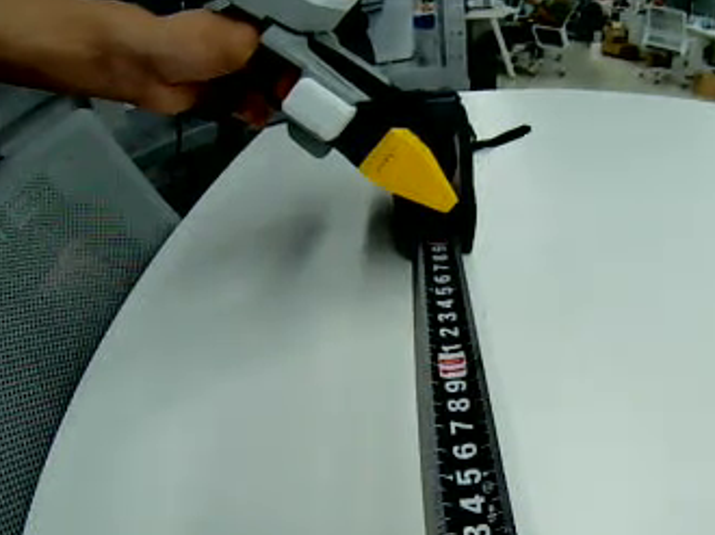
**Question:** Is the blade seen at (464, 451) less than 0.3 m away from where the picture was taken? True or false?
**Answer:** True.

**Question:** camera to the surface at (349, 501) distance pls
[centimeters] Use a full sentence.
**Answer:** The z-distance from the camera to the surface at (349, 501) is 14.7 cm.

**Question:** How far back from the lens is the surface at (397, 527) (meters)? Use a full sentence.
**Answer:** Seen from the camera, the surface at (397, 527) lies at a depth of 0.134 m.

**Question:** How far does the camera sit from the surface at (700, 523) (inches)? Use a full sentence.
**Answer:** The surface at (700, 523) has a depth from the camera of 4.0 in.

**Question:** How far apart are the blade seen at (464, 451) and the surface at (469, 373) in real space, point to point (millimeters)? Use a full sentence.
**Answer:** The direct distance between the blade seen at (464, 451) and the surface at (469, 373) works out to 36 mm.

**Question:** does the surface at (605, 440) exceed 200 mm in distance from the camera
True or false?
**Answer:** False.

